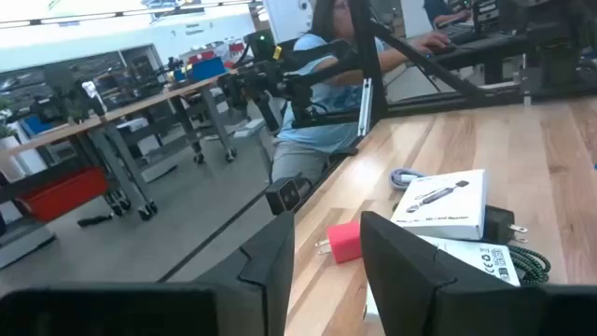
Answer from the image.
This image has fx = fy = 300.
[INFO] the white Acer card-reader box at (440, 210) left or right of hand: right
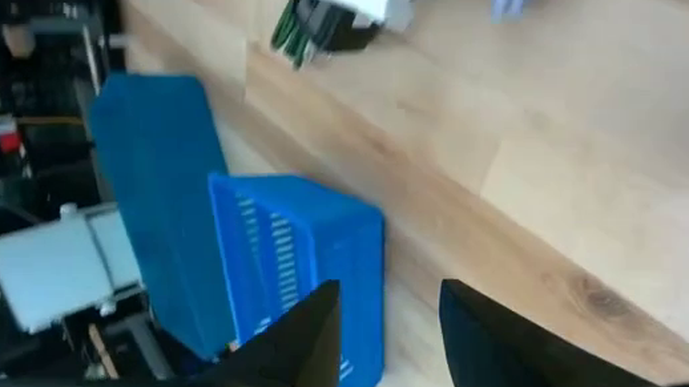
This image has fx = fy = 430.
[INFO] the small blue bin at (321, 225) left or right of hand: left
